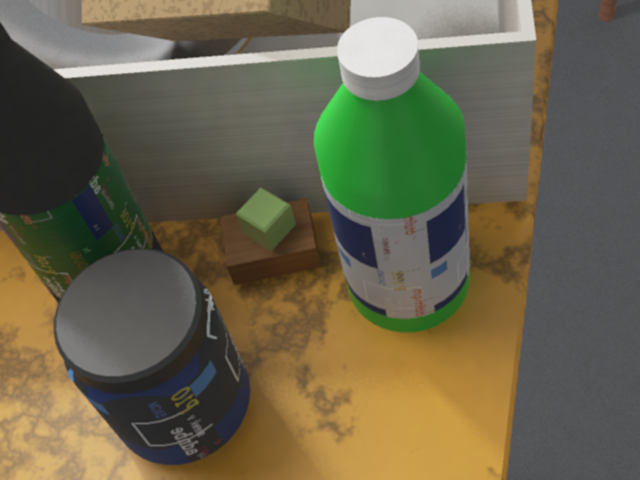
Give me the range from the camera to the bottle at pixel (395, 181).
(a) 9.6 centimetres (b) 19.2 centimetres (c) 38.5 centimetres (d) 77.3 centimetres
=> (c)
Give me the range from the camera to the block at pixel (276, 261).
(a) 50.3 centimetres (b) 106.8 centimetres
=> (a)
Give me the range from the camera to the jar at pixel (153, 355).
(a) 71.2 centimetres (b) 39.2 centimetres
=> (b)
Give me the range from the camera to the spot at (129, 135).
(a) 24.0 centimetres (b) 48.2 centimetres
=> (b)
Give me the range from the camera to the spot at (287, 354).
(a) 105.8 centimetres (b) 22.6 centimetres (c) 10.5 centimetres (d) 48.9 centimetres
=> (d)
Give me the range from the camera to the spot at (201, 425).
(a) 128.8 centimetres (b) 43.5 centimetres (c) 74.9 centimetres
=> (b)
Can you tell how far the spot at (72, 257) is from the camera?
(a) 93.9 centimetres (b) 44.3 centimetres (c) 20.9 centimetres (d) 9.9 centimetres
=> (b)
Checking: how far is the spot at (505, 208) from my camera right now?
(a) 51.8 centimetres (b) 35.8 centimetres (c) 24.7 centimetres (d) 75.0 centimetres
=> (a)
